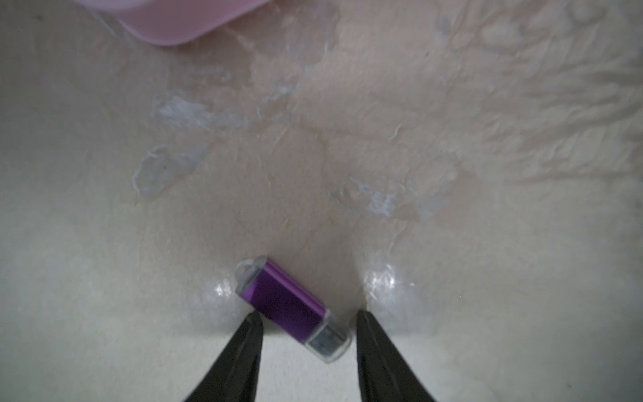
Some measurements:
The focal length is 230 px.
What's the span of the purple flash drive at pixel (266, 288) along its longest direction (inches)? Approximately 2.1in.
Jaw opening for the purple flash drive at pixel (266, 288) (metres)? Something like 0.016m.
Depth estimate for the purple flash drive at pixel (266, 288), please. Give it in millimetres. Roughly 85mm.
